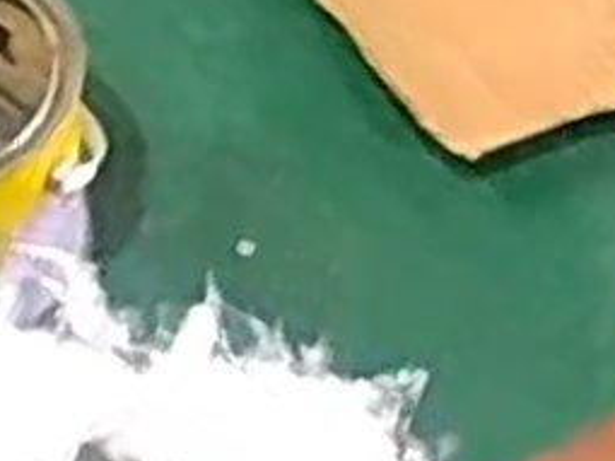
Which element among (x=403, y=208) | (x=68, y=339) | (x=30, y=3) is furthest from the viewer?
(x=403, y=208)

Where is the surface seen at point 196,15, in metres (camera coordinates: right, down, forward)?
(-0.064, -0.124, 1.100)

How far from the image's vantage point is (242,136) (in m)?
1.036

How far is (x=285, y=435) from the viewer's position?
0.603 meters

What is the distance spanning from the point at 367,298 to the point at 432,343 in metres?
0.043

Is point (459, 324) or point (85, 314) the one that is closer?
point (85, 314)

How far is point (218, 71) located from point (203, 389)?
482mm

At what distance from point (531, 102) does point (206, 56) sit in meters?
0.187

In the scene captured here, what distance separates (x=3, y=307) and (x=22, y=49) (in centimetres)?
38.0

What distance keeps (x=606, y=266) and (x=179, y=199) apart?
0.231 metres

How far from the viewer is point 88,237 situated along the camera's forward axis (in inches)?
38.54

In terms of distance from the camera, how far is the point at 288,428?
1.986 ft

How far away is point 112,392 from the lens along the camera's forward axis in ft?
2.002

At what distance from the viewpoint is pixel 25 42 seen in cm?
97.2

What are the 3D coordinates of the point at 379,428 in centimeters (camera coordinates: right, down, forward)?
(2.3, 6.3, 60.3)

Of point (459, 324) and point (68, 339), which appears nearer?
point (68, 339)

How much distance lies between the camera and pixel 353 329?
40.41 inches

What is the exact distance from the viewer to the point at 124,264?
3.219 ft

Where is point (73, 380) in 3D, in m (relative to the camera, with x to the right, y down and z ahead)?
(-0.075, 0.048, 0.611)

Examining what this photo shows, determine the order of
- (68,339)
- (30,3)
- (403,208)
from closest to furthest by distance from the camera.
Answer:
1. (68,339)
2. (30,3)
3. (403,208)

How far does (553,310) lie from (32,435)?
1.529 ft

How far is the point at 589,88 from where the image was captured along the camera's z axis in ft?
3.500
